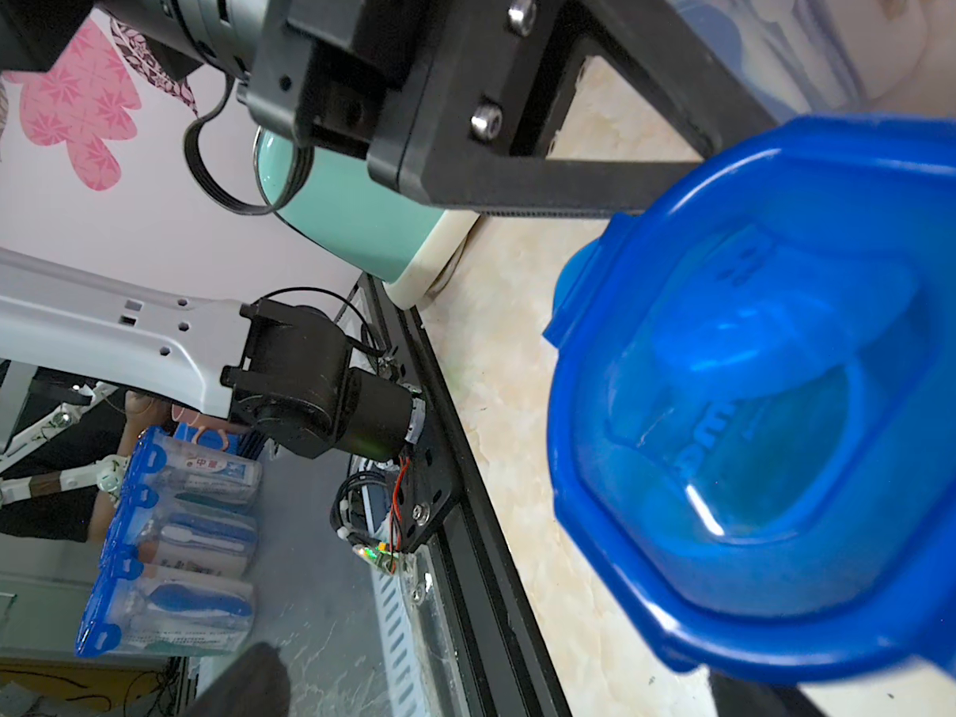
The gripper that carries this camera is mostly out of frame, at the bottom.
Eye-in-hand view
Current distance from fingertips to the blue lid @ 866,455? (Unit: centimeters) Answer in a sentence. Answer: From the fingertips, the distance to the blue lid @ 866,455 comes to 6.7 centimeters.
